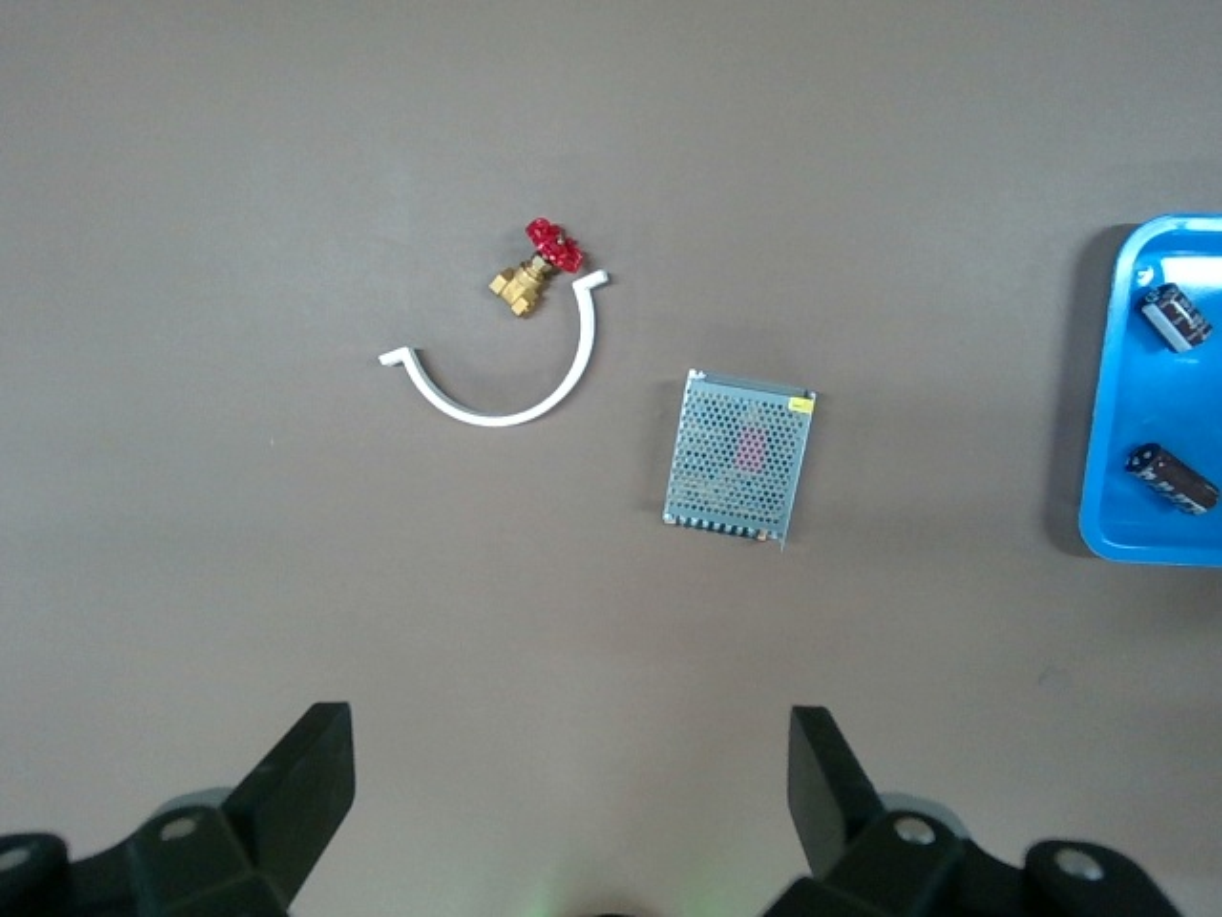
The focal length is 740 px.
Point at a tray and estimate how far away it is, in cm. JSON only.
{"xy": [1159, 396], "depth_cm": 58.1}
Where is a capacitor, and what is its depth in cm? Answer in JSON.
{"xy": [1152, 463], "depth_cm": 56.3}
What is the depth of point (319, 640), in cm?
68.4
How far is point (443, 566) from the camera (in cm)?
66.1
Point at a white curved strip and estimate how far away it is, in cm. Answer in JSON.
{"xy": [583, 285], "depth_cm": 58.3}
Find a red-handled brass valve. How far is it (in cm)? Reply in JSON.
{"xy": [520, 285], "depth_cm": 58.7}
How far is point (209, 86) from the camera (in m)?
0.60
